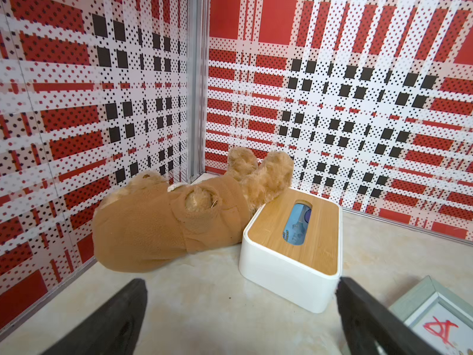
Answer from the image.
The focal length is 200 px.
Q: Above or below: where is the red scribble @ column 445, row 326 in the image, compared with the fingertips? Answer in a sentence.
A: The red scribble @ column 445, row 326 appears below the fingertips in the image.
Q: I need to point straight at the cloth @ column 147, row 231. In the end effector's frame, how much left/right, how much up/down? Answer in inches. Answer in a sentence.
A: To center the cloth @ column 147, row 231 on the tool axis, the gripper moves 4.3 in to the left and 2.9 in down.
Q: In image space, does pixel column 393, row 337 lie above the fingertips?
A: No.
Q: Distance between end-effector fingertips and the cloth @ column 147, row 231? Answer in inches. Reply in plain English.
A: Straight-line range from the fingertips to the cloth @ column 147, row 231: 7.1 in.
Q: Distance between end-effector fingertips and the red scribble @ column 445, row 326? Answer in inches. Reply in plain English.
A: Straight-line range from the fingertips to the red scribble @ column 445, row 326: 12.6 in.
